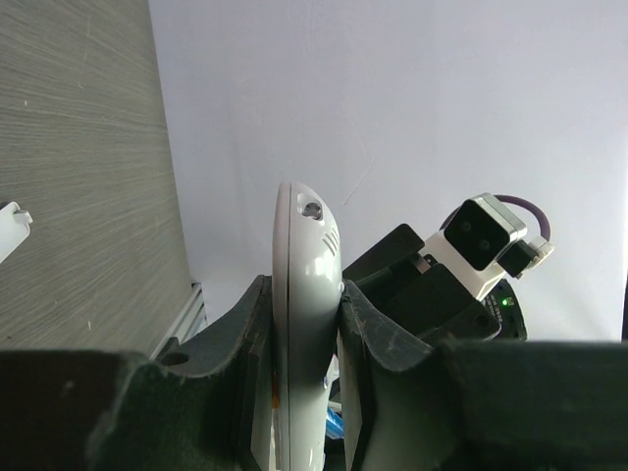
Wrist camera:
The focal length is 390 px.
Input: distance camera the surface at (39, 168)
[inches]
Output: The depth is 11.9 in.
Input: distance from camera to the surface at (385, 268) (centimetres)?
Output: 26.2 cm.
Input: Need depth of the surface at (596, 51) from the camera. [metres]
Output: Close to 0.722 m.
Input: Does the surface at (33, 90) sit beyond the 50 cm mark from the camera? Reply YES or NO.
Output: NO.
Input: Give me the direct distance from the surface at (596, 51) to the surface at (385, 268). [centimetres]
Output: Estimated: 76.5 cm.
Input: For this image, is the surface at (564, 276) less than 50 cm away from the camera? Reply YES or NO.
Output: NO.
